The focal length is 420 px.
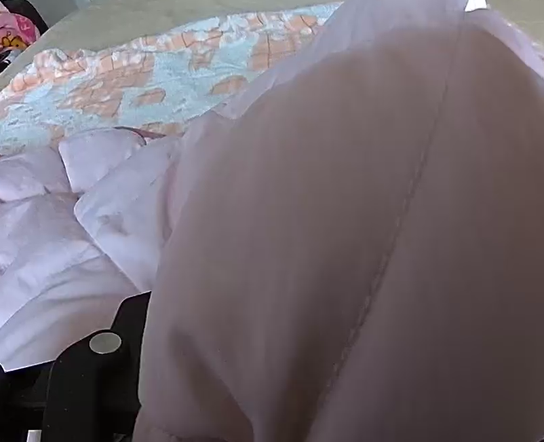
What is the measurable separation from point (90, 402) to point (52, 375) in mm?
12

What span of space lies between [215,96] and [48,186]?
1.173 feet

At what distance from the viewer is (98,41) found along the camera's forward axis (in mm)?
892

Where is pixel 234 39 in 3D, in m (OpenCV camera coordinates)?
(-0.060, -0.299, 0.639)

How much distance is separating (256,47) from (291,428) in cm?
61.5

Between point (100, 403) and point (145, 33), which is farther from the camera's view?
point (145, 33)

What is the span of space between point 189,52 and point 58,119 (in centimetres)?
24.5

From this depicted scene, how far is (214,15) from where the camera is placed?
804 mm

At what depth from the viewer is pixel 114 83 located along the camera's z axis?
2.079 ft

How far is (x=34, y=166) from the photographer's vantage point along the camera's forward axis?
0.22 meters

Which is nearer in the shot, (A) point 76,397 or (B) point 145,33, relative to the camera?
(A) point 76,397

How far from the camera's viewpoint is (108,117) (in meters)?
0.55

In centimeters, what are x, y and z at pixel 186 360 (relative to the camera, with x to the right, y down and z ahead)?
(-1.5, 2.5, 7.0)

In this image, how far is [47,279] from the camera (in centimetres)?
13.1

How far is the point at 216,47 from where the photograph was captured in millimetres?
637

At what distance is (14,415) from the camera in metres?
0.06

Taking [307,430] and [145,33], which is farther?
[145,33]

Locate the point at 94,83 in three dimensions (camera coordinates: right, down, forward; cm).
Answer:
(-31.4, -23.9, 66.0)

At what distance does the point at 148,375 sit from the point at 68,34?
4.139ft

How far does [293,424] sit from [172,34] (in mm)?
747

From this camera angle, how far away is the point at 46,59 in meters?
0.71
